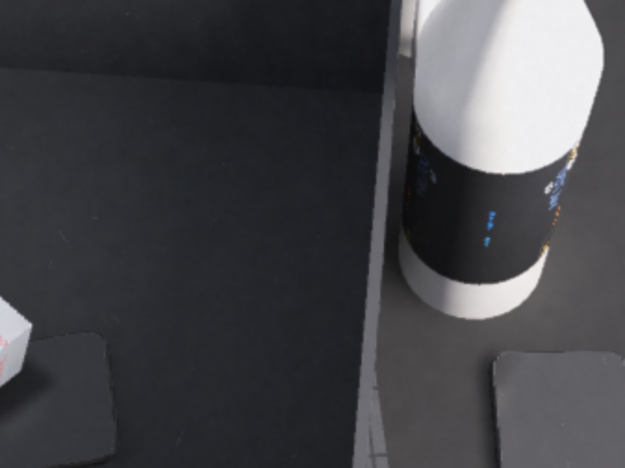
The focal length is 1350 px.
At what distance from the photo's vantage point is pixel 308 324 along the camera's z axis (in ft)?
2.316

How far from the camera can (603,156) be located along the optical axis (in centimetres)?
75.4

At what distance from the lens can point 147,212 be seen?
29.05 inches

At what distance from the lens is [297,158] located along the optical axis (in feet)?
2.469

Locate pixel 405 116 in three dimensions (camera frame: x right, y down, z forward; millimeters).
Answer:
(53, -67, 768)

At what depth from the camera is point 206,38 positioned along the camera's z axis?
73.9 centimetres

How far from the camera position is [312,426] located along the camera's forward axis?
2.232 feet

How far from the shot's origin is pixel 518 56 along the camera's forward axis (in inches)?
20.64

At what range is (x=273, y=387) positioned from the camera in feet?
2.264

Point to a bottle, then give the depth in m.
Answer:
(503,91), 0.535 m

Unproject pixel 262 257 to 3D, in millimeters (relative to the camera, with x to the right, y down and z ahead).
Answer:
(-27, 12, 724)
